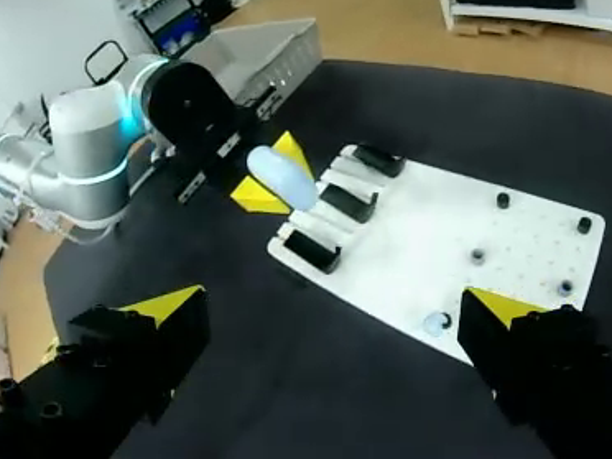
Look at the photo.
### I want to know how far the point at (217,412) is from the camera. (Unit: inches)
11.9 inches

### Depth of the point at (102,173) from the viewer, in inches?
14.4 inches

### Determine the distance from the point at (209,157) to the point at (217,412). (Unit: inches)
9.5 inches

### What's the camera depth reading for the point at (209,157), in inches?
11.4 inches

